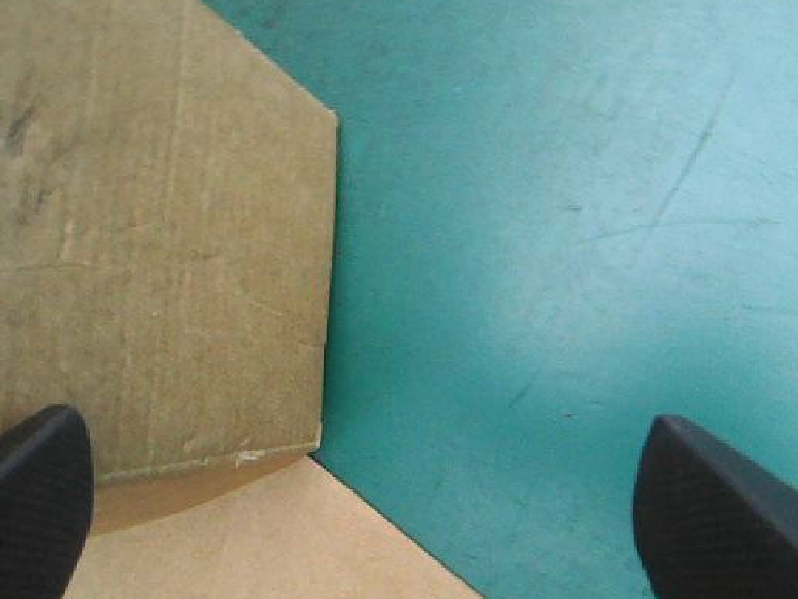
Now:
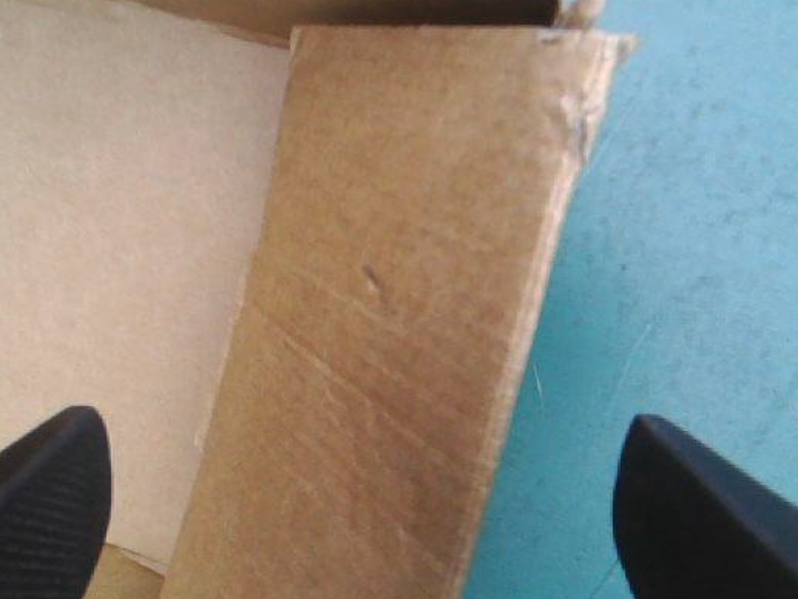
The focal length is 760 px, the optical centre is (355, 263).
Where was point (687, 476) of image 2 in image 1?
on the gripper
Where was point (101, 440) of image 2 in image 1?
on the gripper
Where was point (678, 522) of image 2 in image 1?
on the gripper
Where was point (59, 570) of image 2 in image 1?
on the gripper
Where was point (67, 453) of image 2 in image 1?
on the gripper
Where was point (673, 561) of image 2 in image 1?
on the gripper
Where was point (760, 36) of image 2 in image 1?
out of view
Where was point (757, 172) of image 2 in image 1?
out of view
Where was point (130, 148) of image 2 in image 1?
out of view
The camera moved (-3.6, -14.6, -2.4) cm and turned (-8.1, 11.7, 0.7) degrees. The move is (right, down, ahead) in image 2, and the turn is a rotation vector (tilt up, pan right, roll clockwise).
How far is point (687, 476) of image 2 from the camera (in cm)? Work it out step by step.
Match in image 1: it moves with the camera, so can't triangulate
Depth by eye ≈ 9.9 cm
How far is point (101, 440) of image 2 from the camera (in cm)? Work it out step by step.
Match in image 1: it moves with the camera, so can't triangulate
Depth by eye ≈ 11.7 cm
